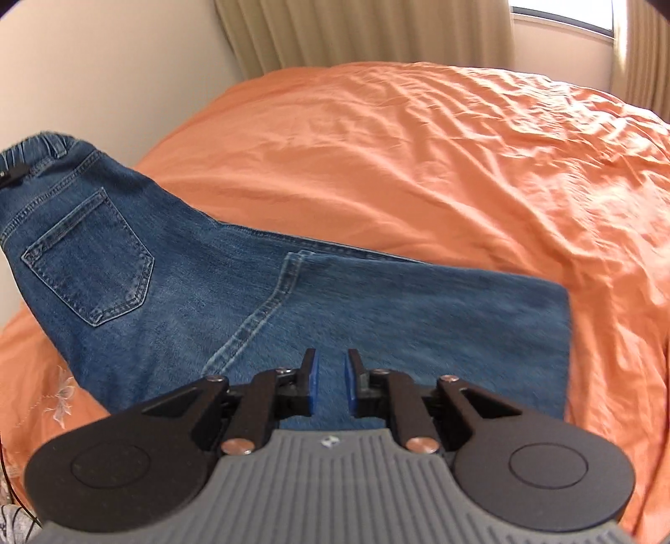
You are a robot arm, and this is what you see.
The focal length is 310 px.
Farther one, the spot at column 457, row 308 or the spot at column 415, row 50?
The spot at column 415, row 50.
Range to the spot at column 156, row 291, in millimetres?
Approximately 334 millimeters.
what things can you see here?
there's a pair of jeans, an orange bedspread, curtains, part of a window and a black and grey gripper.
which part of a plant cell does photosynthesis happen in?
the chloroplasts
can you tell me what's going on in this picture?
a pair of blue jeans is stretched out over an orange-covered bed, with a gripper in front and another black thing at the left edge by the waistband.
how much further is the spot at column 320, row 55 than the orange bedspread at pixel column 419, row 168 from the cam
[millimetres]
Approximately 830 millimeters.
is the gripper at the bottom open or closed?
open, just slightly
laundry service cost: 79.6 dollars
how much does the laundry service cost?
it costs 79.6 dollars.
